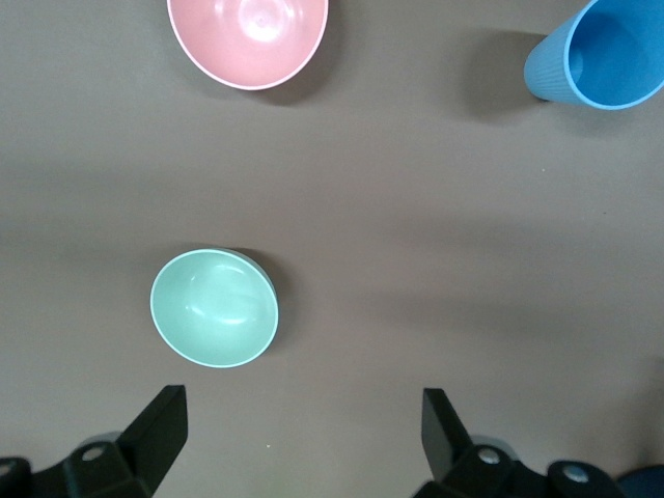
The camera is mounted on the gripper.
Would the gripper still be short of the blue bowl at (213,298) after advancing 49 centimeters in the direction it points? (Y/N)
N.
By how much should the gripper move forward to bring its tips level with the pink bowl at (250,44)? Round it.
Along the tool axis, the pink bowl at (250,44) sits beyond the tool tip by 24 centimeters.
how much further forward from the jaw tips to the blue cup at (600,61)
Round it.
Along the tool axis, the blue cup at (600,61) sits beyond the tool tip by 22 centimeters.
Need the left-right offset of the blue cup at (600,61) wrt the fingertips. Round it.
To line the gripper up with the blue cup at (600,61), it needs to move 25 centimeters right.
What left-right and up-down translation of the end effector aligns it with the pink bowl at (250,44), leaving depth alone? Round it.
The lateral and vertical move bringing the gripper in line with the pink bowl at (250,44) is 7 centimeters left and 23 centimeters up.
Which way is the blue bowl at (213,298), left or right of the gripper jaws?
The blue bowl at (213,298) lies to the gripper's left.
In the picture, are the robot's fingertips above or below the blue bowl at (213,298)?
In the picture, the robot's fingertips are below the blue bowl at (213,298).
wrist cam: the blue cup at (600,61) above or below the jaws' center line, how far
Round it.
The TCP, moving up or down in the tool frame to center on the blue cup at (600,61), needs to go 21 centimeters up.
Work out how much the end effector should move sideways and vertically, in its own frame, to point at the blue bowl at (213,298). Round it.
Aligning the claw with the blue bowl at (213,298) in gripper coordinates takes 13 centimeters left and 3 centimeters down.
